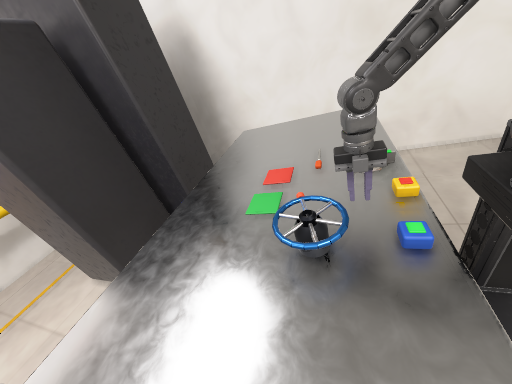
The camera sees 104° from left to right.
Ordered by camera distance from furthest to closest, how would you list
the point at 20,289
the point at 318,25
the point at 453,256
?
the point at 20,289 → the point at 318,25 → the point at 453,256

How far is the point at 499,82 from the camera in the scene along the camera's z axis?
1.781 meters

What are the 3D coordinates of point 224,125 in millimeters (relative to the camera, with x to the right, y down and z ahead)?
(-433, -914, 2757)

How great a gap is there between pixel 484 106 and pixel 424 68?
694 millimetres

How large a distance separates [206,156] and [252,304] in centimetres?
206.7

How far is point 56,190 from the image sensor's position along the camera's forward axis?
1317 millimetres

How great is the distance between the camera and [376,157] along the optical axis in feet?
1.506

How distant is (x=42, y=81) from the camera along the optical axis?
4.245 ft

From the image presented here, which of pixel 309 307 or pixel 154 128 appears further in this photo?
pixel 154 128

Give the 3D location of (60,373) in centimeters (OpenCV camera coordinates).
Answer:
(-47.5, 44.1, 48.7)

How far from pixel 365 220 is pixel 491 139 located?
257.8 cm

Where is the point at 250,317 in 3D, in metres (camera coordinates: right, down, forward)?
(-0.013, 0.290, 0.464)

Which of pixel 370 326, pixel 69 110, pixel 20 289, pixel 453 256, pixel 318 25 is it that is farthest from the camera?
pixel 20 289

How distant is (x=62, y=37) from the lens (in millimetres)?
1409

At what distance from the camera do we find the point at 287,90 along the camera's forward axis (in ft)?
7.492

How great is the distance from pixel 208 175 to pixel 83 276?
2080 millimetres

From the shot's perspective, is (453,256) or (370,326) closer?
(370,326)

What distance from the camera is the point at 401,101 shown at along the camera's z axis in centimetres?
205.6

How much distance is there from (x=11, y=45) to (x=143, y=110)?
718 mm

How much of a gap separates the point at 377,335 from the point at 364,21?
2.391 metres

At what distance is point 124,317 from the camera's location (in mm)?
564

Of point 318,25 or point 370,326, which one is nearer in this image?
point 370,326

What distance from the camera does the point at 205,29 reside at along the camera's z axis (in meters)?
2.148
